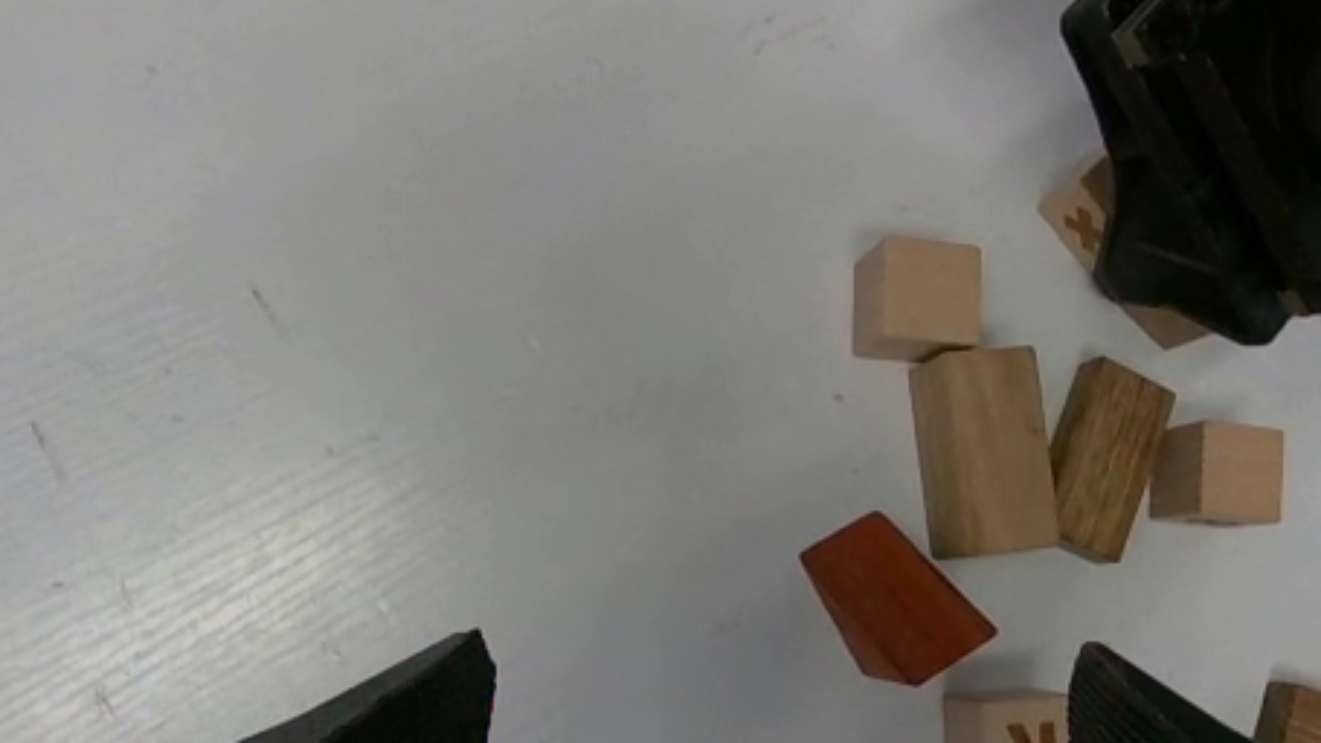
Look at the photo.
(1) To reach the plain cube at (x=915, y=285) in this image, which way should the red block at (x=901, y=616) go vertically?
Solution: up
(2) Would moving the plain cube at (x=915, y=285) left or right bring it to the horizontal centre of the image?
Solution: left
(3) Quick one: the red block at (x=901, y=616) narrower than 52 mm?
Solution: yes
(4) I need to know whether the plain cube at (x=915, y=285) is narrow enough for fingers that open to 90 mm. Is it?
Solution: yes
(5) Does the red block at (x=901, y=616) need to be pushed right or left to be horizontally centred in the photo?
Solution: left
